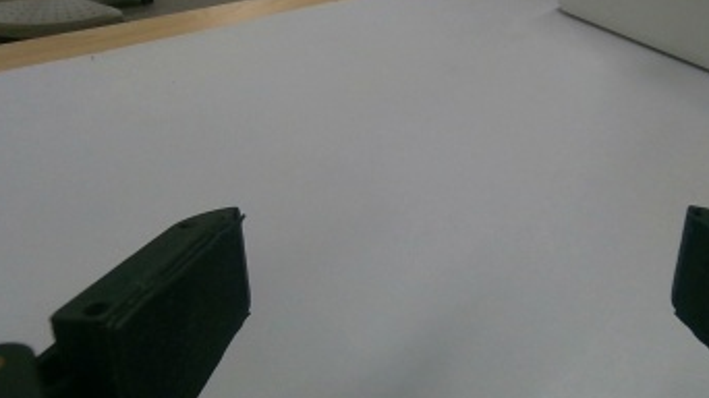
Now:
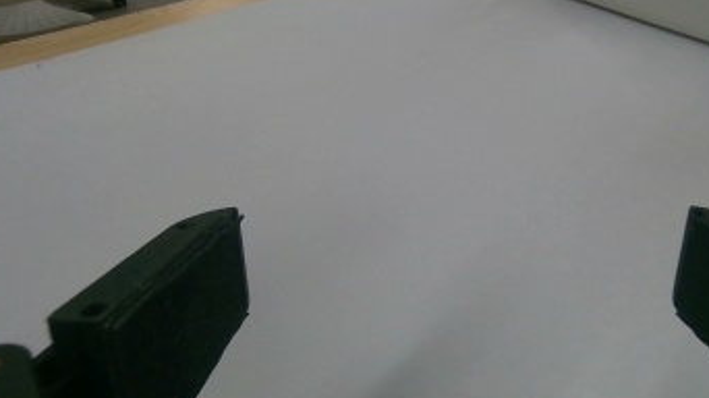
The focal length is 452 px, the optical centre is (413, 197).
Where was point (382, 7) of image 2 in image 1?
[413, 22]
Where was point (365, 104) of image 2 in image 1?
[397, 114]
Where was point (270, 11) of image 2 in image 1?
[307, 19]
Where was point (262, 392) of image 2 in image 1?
[298, 374]
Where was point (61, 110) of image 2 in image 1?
[110, 100]
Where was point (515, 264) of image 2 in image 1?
[536, 273]
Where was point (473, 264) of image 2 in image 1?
[497, 270]
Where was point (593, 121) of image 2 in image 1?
[613, 144]
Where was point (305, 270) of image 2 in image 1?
[339, 265]
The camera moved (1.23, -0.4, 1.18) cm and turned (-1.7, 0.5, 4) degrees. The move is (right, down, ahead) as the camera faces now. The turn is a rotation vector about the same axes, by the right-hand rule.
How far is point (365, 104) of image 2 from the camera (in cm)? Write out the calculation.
Same point in image 1: (397, 114)
Lens distortion: small
Without the rotation = (397, 114) rotated by (1.7, -0.5, -4) degrees = (387, 101)
Shift in x = 387 − 365 = 22 px
Pixels from centre = 387 − 413 = -26 px
Depth = (focal length × move right − pixels from centre × move ahead) / shift = (452 × 1.23 − (-26) × 1.18) / 22 = (555.96 − (-30.68)) / 22 = 586.64 / 22 = 26.7 cm
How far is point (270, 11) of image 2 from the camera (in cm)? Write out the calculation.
Same point in image 1: (307, 19)
Lens distortion: small
Without the rotation = (307, 19) rotated by (1.7, -0.5, -4) degrees = (289, 11)
Shift in x = 289 − 270 = 19 px
Pixels from centre = 289 − 413 = -124 px
Depth = (focal length × move right − pixels from centre × move ahead) / shift = (452 × 1.23 − (-124) × 1.18) / 19 = (555.96 − (-146.32)) / 19 = 702.28 / 19 = 37.0 cm
